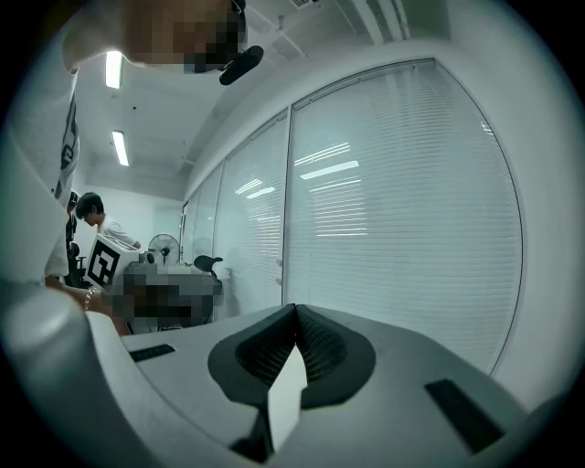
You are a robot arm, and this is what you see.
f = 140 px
the surface at 213,122 distance from lens: 1919 millimetres
est. distance the surface at 271,111 to the surface at 272,196: 901 millimetres
the surface at 196,209/the surface at 272,196 closer to camera: the surface at 272,196
range to the surface at 271,111: 1028 millimetres
the surface at 196,229 z-depth: 2191 millimetres
depth reading for the surface at 254,220: 1034 millimetres
estimated 3D distance, the surface at 196,229 to the surface at 196,209: 445 millimetres
